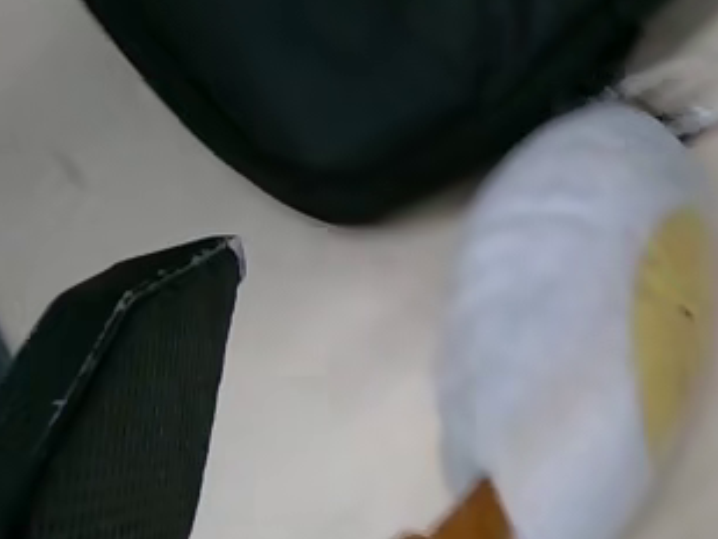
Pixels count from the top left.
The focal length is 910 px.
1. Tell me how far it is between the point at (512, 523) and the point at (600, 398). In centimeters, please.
The distance is about 2.9 centimeters.
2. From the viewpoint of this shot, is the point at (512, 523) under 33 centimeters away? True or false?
True.
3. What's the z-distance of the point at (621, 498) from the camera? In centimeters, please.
16.9 centimeters.
